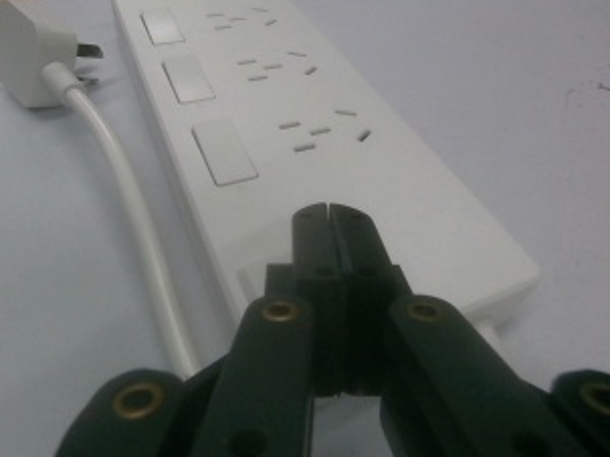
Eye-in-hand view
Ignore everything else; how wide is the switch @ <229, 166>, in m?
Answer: My estimate is 0.014 m.
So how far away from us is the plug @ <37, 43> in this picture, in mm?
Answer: 169 mm, roughly.
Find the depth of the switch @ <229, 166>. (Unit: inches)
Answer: 5.5 in.
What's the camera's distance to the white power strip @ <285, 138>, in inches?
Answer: The camera is 6.0 in from the white power strip @ <285, 138>.
